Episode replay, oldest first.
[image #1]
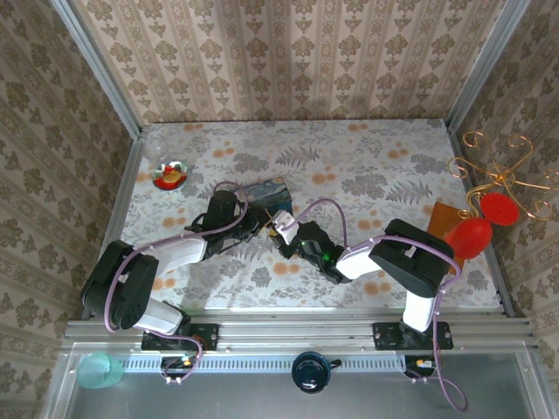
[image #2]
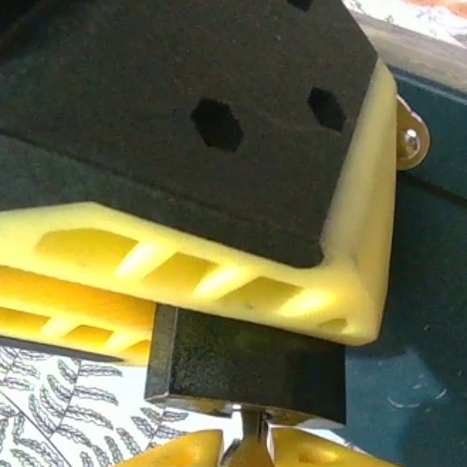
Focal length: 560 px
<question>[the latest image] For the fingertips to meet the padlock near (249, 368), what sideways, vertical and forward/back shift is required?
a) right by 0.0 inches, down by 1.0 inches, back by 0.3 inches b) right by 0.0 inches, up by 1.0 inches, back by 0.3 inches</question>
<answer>b</answer>
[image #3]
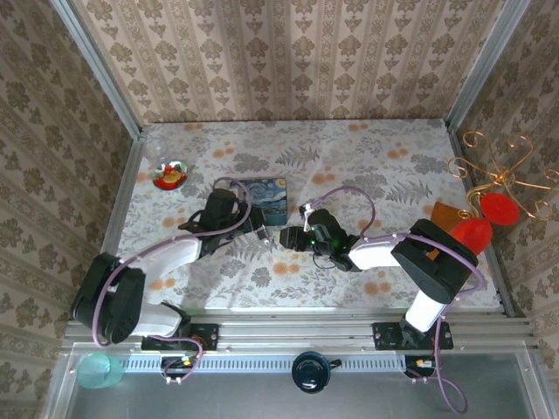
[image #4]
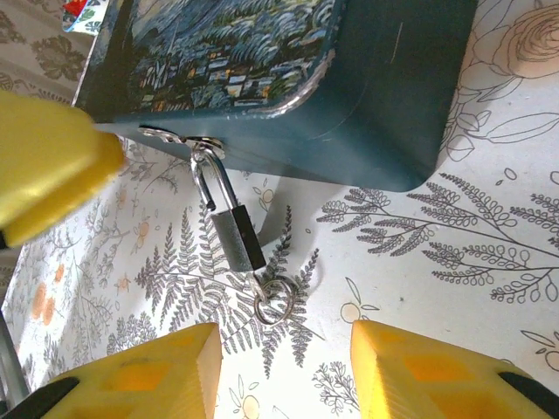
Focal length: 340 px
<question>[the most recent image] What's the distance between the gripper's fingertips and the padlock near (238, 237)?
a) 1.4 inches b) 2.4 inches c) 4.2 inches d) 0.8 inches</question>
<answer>b</answer>
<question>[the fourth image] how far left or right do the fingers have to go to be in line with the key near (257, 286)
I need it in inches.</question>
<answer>Left by 0.5 inches.</answer>
